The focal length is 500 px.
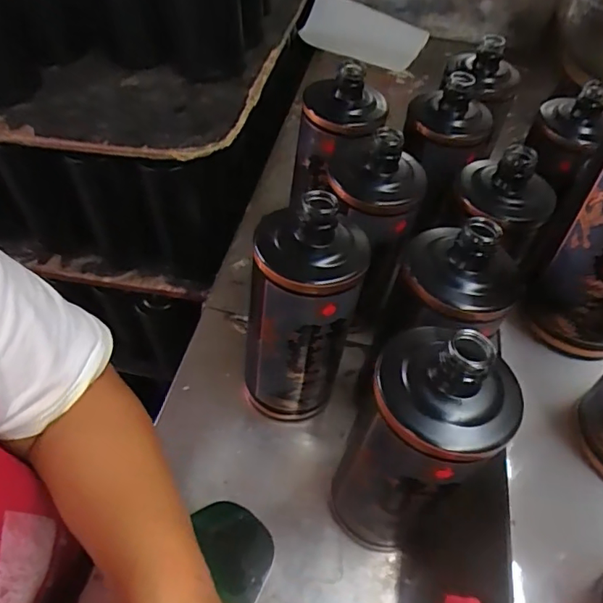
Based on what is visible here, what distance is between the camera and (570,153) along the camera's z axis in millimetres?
469

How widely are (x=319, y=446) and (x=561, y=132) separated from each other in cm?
36.5

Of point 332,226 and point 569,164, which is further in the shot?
point 569,164

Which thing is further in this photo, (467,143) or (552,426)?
(467,143)

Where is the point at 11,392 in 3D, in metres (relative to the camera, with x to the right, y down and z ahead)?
(-0.156, 0.049, 0.271)

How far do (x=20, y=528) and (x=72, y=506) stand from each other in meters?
0.038

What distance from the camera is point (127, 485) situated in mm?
264

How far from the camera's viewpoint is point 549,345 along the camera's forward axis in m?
0.360

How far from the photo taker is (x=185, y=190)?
586mm

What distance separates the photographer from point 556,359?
0.356m

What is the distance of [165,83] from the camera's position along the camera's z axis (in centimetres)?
60.8

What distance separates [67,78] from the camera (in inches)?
24.70

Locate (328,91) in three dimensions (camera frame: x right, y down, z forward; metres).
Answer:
(0.025, -0.197, 0.473)

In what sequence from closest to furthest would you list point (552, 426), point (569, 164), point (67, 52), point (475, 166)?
point (552, 426)
point (475, 166)
point (569, 164)
point (67, 52)

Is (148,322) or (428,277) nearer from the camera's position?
(428,277)

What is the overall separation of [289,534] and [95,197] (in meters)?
0.458

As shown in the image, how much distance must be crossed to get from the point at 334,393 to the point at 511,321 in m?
0.170

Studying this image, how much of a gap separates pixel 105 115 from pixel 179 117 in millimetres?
91

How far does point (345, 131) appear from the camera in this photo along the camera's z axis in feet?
1.479

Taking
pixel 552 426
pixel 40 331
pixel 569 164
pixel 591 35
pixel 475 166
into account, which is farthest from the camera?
pixel 591 35

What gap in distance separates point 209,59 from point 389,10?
1.596 feet

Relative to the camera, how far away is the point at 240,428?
429 millimetres

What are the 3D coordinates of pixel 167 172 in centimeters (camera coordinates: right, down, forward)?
(-14.9, -14.4, 56.1)
